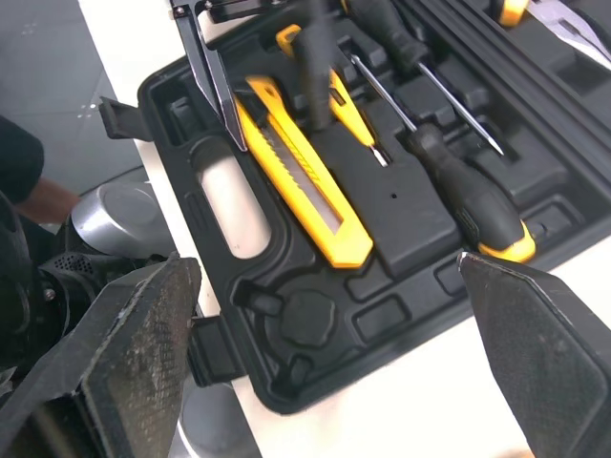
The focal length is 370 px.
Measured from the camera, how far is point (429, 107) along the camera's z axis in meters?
0.208

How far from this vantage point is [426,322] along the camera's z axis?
0.577ft

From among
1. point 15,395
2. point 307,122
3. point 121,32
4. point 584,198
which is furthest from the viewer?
point 121,32

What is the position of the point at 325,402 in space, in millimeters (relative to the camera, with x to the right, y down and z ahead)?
(9, 85, 183)

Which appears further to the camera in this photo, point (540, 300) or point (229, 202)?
point (229, 202)

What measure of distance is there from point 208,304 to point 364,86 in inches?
6.33

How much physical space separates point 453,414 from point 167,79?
260 millimetres

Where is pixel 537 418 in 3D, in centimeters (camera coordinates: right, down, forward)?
(4.3, 3.5, 6.9)

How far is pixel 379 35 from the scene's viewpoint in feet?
0.756

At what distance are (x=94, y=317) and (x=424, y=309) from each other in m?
0.151

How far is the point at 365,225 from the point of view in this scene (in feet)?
0.631

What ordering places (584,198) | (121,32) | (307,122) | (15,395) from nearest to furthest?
(15,395) → (584,198) → (307,122) → (121,32)

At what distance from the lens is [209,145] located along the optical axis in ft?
0.759

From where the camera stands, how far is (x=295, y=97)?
0.229 meters

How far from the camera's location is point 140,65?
30.4cm

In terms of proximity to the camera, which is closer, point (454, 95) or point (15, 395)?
point (15, 395)

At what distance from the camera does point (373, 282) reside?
188 millimetres

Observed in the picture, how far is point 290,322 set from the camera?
186mm

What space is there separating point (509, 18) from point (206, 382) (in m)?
0.258

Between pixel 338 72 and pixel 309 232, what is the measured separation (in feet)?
0.351

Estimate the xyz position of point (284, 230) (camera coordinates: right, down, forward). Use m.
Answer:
(-0.012, 0.000, 0.197)

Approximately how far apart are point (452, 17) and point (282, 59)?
107mm
